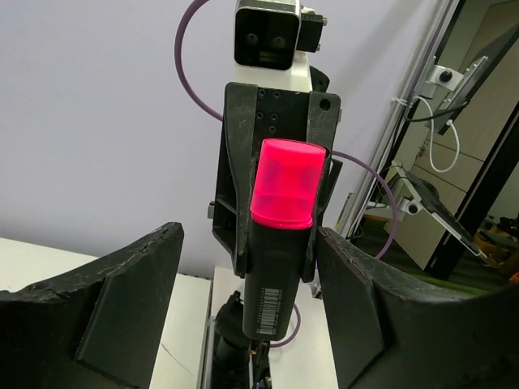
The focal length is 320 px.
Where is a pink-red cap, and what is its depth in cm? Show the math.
Pixel: (290, 165)
Opposite edges: (256, 178), (317, 190)
Size in pixels = √((317 − 256)² + (190 − 178)²) = 62 px
Real size ≈ 2.6 cm
Depth = focal length × real size ÷ size in pixels = 320 × 2.6 ÷ 62 = 13.4 cm
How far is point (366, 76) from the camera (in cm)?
67.8
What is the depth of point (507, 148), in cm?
263.1
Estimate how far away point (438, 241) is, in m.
3.008
